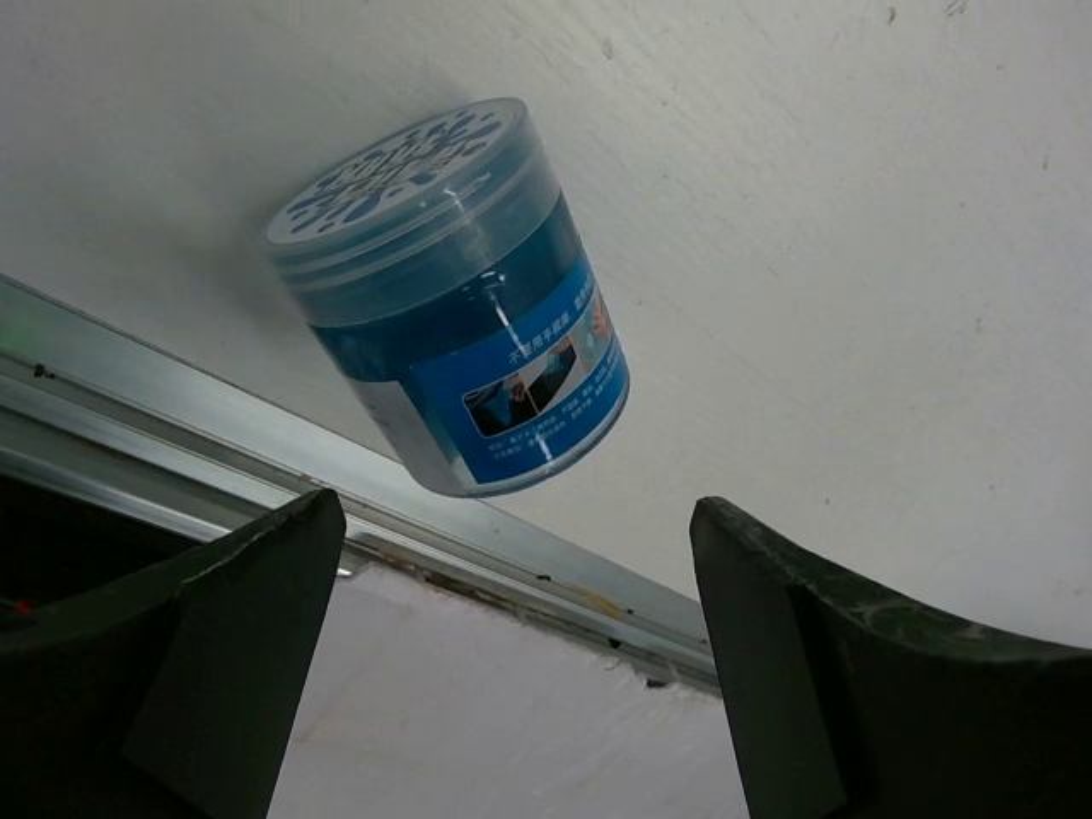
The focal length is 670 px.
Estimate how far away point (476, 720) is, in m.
0.30
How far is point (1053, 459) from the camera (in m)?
0.29
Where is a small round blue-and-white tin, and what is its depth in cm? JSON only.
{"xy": [434, 265], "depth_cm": 12.0}
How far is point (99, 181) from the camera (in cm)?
15.8
